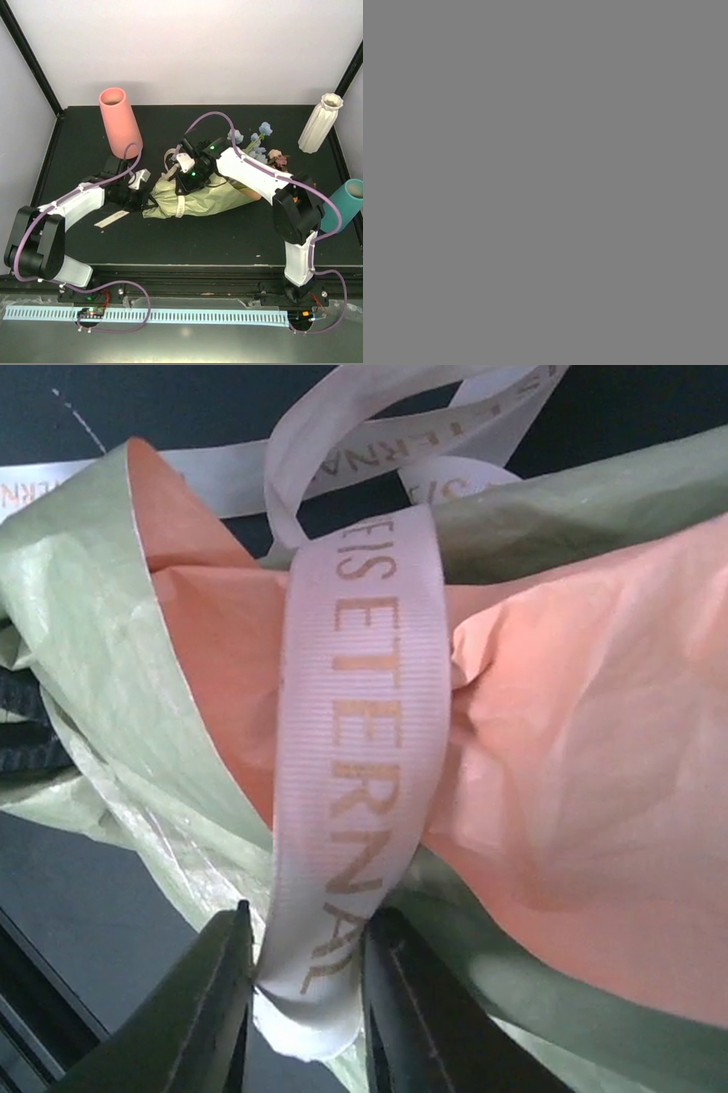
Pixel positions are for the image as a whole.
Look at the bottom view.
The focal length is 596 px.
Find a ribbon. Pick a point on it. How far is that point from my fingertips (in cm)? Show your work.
Where the fingertips would meet: at (308, 937), depth ≈ 9.6 cm
Ribbon: at (358, 746), depth ≈ 7.4 cm
Forward = object depth − fingertip depth = 7.4 − 9.6 = -2.2 cm
Right of the fingertips ≈ 0.6 cm
Down from the fingertips ≈ -3.1 cm
Total distance = √(forward² + right² + down²) = √((-2.2)² + 0.6² + (-3.1)²) = 3.8 cm
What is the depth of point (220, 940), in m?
0.08
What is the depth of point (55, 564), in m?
0.09
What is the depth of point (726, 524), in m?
0.06
